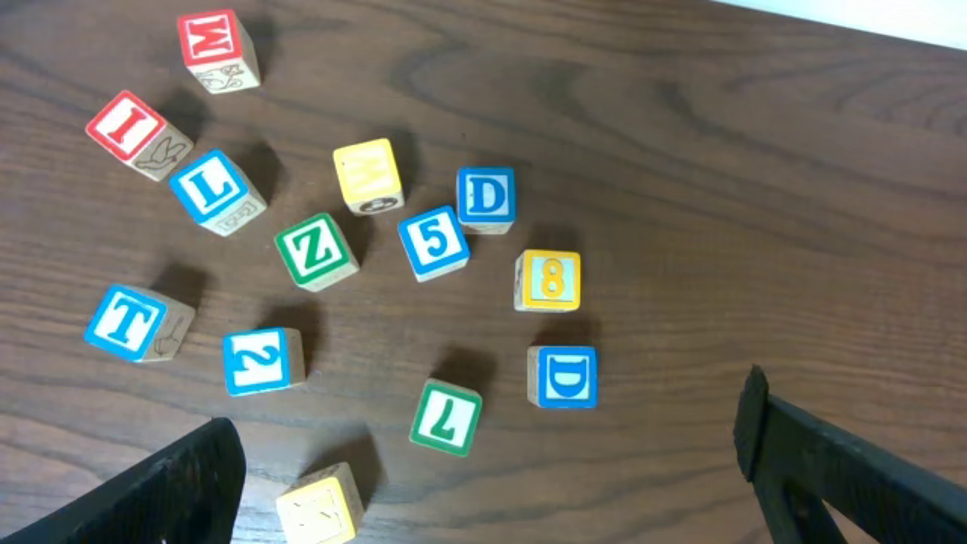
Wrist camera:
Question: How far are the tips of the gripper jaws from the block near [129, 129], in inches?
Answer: 10.2 inches.

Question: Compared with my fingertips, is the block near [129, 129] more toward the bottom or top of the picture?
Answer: Top.

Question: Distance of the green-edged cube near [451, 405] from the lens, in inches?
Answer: 9.6 inches.

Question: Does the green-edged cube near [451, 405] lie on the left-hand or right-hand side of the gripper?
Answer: Left.

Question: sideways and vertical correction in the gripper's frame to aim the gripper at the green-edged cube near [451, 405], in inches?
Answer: 0.6 inches to the left, 3.6 inches down.

